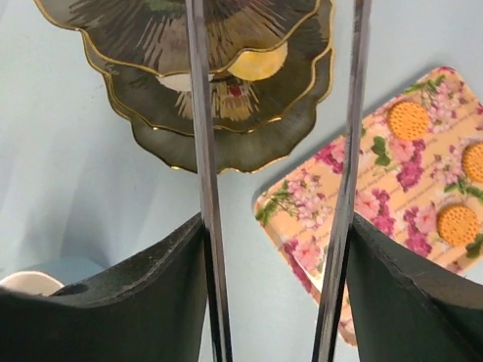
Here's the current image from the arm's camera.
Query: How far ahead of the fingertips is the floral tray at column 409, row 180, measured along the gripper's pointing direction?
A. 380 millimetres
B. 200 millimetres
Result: B
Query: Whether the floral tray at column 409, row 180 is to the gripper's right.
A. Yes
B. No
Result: A
